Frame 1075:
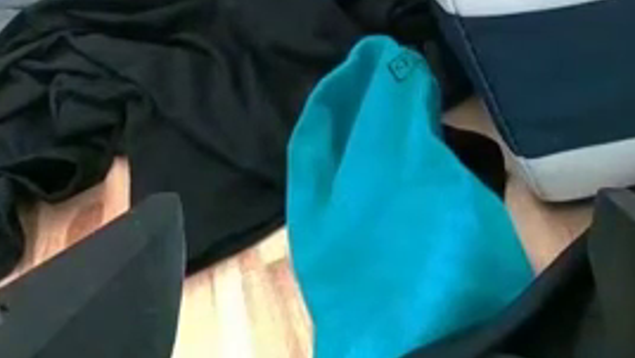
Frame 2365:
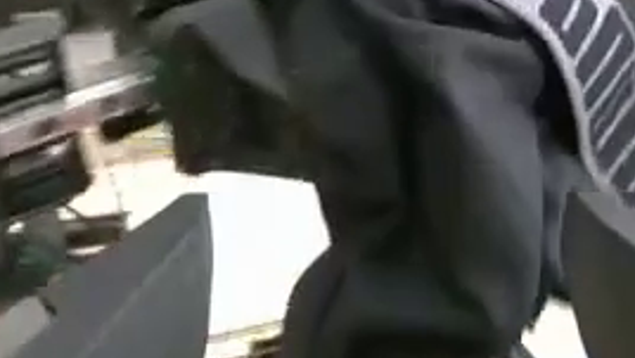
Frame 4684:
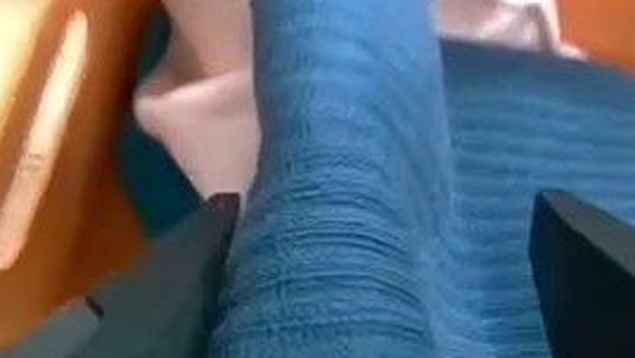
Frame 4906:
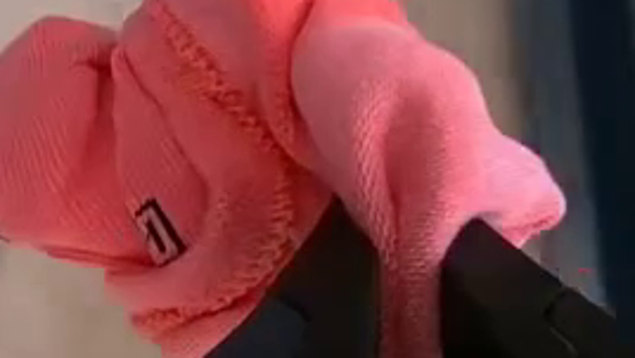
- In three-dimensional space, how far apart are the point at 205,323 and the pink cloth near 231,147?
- approximately 2.6 cm
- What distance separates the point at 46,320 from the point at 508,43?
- approximately 18.3 cm
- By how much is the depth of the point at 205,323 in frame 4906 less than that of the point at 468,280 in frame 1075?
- 10.1 cm
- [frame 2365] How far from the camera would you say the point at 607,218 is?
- approximately 9.4 cm
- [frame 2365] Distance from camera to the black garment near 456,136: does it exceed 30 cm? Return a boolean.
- false
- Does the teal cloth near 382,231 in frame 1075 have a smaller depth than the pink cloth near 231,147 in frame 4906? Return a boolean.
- false
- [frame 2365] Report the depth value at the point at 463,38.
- approximately 17.4 cm
